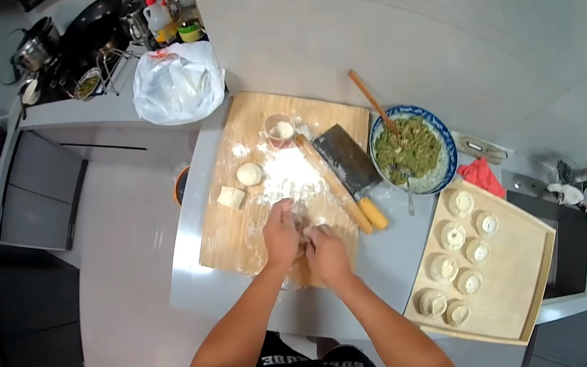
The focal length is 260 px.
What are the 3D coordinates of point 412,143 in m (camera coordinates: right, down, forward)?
(0.299, -0.105, 0.615)

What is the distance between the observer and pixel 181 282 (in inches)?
23.02

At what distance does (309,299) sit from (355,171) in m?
0.323

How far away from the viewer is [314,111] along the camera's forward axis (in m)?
0.662

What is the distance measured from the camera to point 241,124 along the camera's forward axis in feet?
2.147

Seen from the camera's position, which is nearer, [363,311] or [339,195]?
[363,311]

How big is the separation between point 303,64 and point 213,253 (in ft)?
1.722

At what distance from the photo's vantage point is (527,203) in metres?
0.886

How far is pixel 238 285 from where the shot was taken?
0.567m

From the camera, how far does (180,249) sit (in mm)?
595

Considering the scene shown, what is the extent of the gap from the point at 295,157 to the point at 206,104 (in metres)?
0.251

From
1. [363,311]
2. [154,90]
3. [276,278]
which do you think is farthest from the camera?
[154,90]

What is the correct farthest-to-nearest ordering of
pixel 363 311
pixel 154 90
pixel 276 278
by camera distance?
pixel 154 90
pixel 276 278
pixel 363 311

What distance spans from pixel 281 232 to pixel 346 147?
0.266 meters

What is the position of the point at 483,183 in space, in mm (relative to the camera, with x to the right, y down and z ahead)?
(537, -10, 607)

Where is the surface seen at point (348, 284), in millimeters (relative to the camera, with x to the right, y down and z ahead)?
(98, 184, 447)

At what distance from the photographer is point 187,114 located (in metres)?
0.573

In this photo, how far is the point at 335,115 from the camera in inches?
25.71

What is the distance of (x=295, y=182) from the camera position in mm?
611

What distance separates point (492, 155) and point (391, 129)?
13.95 inches

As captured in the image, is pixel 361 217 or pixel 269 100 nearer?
pixel 361 217

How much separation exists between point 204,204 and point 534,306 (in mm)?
1050
